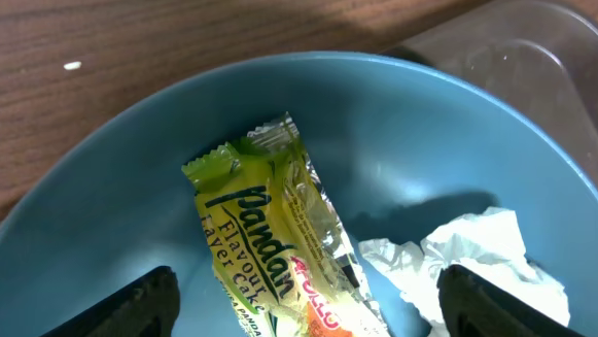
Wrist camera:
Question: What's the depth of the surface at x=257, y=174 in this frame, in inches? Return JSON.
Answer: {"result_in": 4.5}

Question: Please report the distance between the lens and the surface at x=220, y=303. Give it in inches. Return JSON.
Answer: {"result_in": 5.2}

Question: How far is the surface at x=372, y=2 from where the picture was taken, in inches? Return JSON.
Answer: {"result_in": 5.9}

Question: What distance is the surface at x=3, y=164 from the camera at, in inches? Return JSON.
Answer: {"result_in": 5.1}

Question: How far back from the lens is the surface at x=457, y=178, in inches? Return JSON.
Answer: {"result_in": 4.8}

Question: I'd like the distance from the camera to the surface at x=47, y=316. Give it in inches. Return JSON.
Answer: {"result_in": 3.9}

